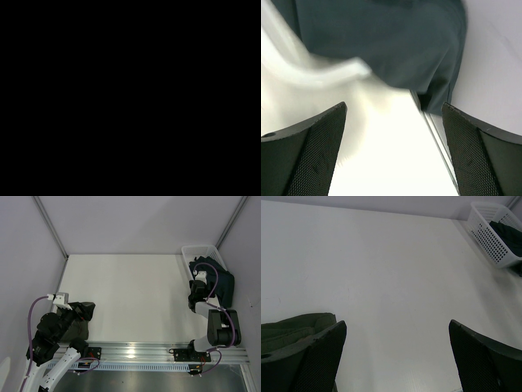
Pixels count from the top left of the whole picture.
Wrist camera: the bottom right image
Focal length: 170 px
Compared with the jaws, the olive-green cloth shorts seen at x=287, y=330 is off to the left.
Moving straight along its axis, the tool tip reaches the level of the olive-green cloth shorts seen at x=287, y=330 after 107 mm.
